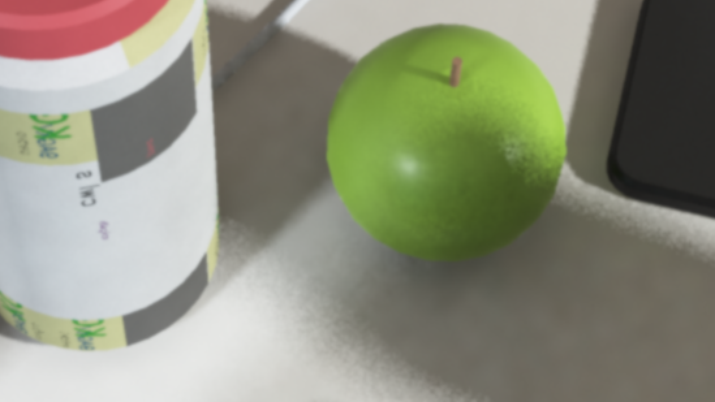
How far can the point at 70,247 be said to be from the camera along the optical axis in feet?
1.533

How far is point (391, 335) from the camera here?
0.529 m

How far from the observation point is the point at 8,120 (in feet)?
1.376

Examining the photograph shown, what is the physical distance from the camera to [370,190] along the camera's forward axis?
504 mm

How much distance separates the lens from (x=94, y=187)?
44.5cm

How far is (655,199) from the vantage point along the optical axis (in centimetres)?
54.7

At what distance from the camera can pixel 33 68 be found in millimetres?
406
